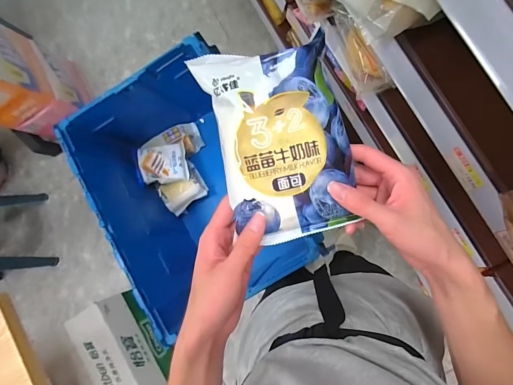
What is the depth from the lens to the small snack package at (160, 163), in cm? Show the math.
Opposite edges: (138, 168), (187, 162)
Physical size across the view ≈ 14.3 cm
Apparent size = √((187 − 138)² + (168 − 162)²) = 49 px
Focal length ≈ 320 px
Depth = focal length × physical size / apparent size = 320 × 14.3 / 49 = 93.4 cm
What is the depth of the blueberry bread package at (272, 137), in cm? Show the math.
Opposite edges: (257, 56), (298, 238)
Physical size across the view ≈ 17.9 cm
Apparent size = √((298 − 257)² + (238 − 56)²) = 187 px
Depth = focal length × physical size / apparent size = 320 × 17.9 / 187 = 30.6 cm
